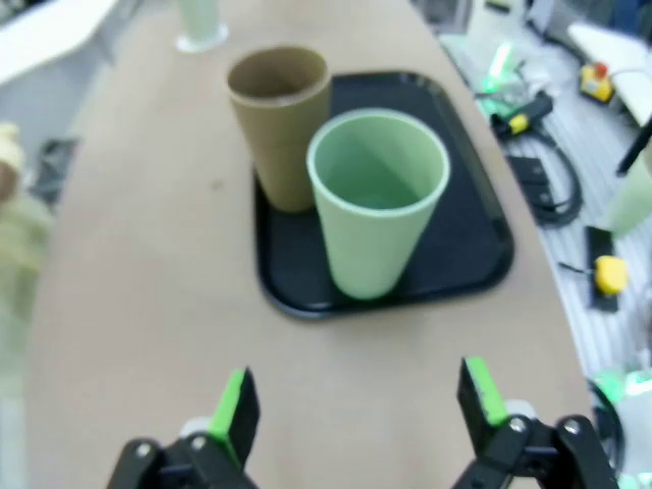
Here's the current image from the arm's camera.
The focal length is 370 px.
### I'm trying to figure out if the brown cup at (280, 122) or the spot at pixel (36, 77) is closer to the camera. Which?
The brown cup at (280, 122)

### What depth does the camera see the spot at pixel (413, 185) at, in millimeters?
271 millimeters

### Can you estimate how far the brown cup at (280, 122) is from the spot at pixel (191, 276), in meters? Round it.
0.19 meters

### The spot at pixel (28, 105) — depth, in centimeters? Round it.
96 centimeters

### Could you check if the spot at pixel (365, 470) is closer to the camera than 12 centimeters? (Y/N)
N

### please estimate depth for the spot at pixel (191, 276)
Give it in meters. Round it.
0.36 meters

